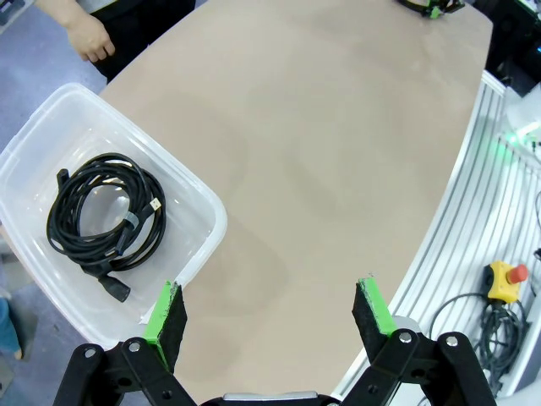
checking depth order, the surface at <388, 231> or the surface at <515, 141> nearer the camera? The surface at <388, 231>
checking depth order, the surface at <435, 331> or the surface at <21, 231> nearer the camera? The surface at <21, 231>
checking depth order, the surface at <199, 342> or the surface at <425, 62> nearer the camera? The surface at <199, 342>
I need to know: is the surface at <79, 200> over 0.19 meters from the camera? Yes
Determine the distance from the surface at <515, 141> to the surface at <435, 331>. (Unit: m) 0.581 meters
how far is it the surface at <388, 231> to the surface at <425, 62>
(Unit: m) 0.385 meters
